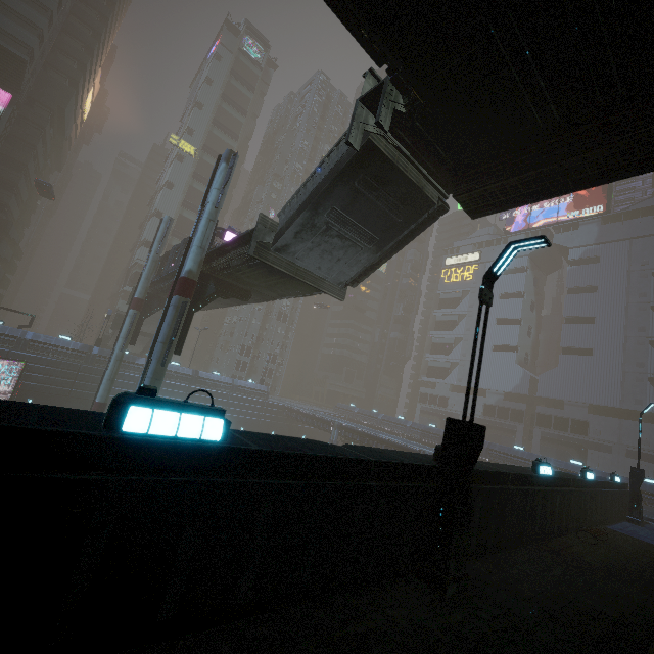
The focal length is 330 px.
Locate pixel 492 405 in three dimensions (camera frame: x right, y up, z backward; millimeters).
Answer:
(34256, -16226, -67875)

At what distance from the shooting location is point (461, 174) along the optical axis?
434 inches

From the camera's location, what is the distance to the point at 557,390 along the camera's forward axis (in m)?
60.0

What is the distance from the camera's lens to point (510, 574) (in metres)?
7.36

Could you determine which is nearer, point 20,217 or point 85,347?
point 85,347

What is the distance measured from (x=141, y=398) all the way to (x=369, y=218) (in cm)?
1187

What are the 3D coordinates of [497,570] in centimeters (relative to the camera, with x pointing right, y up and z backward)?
(385, -552, -741)

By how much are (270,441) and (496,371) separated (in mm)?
74286

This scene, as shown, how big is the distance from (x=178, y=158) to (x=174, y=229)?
1479cm

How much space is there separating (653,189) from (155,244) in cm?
10609

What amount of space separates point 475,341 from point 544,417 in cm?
6730

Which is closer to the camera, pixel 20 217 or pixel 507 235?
pixel 20 217

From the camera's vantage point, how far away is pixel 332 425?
144ft

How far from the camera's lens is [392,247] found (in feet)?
48.4

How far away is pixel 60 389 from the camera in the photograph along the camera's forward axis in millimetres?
35250

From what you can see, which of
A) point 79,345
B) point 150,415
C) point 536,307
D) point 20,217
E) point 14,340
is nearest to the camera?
point 150,415

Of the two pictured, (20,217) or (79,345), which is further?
(20,217)

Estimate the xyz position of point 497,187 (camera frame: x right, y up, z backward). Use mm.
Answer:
(5443, 4462, -10461)

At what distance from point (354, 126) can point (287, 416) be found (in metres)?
47.5

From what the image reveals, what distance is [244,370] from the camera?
210ft

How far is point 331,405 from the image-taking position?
258 feet

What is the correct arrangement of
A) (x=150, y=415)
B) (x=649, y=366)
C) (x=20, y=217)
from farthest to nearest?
(x=20, y=217)
(x=649, y=366)
(x=150, y=415)

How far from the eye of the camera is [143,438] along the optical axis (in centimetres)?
349
